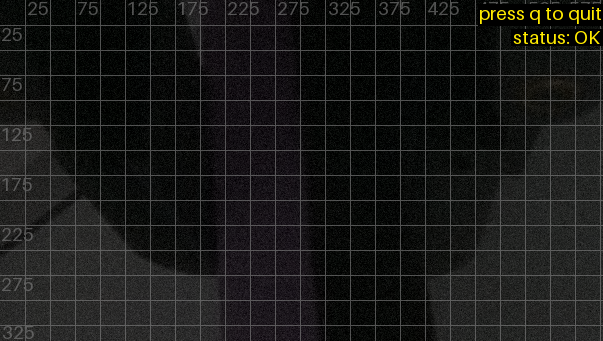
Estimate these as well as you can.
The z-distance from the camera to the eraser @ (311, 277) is 9.2 cm.
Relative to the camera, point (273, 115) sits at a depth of 9.7 cm.
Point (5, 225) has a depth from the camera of 29.0 cm.
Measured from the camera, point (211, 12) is 10.3 cm away.
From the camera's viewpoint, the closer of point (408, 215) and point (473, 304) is point (408, 215).
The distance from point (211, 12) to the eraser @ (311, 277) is 3.8 cm.
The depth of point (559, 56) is 6.5 cm.
